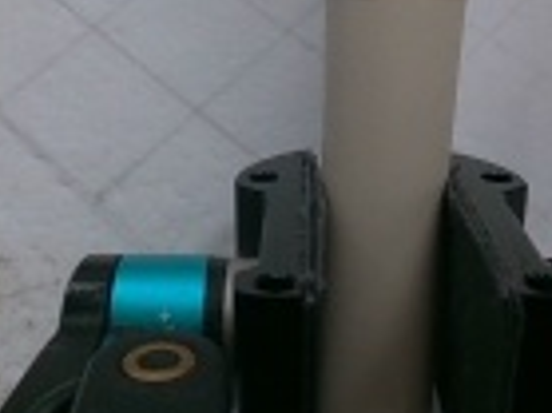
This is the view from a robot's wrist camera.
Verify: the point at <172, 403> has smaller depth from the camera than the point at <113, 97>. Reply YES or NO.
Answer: YES
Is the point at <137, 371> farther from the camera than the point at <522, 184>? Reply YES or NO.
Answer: NO
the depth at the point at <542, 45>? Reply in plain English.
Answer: That's 0.130 meters.
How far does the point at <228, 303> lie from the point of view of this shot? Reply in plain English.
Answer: Maybe 0.080 meters.
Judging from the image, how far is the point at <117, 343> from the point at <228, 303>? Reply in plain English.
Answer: Roughly 0.012 meters.
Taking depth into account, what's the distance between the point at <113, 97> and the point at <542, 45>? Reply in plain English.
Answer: My estimate is 0.065 meters.
